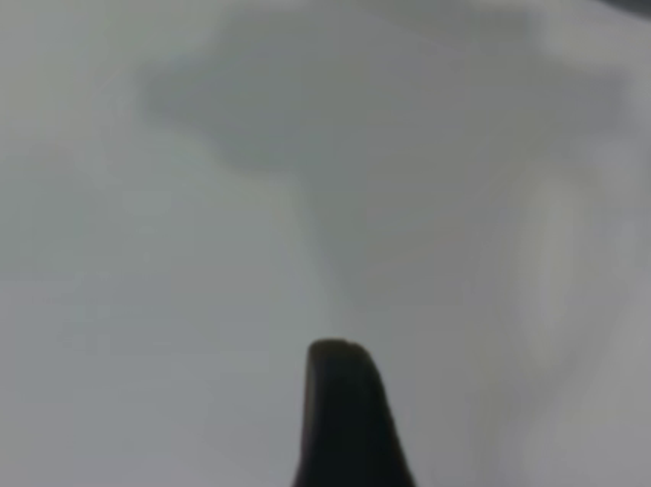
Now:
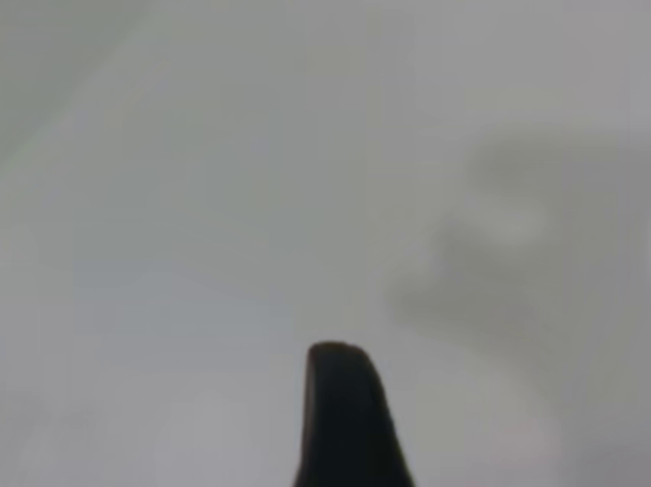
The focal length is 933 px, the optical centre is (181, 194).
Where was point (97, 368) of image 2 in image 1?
out of view
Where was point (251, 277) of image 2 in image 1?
[157, 16]
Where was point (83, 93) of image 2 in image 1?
out of view
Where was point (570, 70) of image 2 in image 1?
out of view
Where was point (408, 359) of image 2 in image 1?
[413, 188]
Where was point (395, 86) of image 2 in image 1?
out of view
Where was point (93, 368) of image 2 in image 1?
out of view
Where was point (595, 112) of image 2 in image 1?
out of view
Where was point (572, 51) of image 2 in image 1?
out of view
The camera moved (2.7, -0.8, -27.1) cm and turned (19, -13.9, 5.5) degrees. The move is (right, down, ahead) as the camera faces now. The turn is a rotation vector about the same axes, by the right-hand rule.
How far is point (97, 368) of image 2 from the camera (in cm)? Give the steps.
Same point in image 1: out of view, so can't triangulate
Estimated depth ≈ 65.0 cm
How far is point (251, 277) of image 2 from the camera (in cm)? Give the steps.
Same point in image 1: (157, 16)
Lens distortion: small
Without the rotation = (157, 16) rotated by (-19, 13.9, -5.5) degrees = (385, 321)
Disparity in x = 385 − 251 = 134 px
Pixels from centre = 385 − 181 = 204 px
Depth = (focal length × move right − pixels from centre × move ahead) ÷ disparity = (933 × 2.7 − 204 × (-27.1)) ÷ 134 = (2519.1 − (-5528.4)) ÷ 134 = 8047.5 ÷ 134 = 60.1 cm
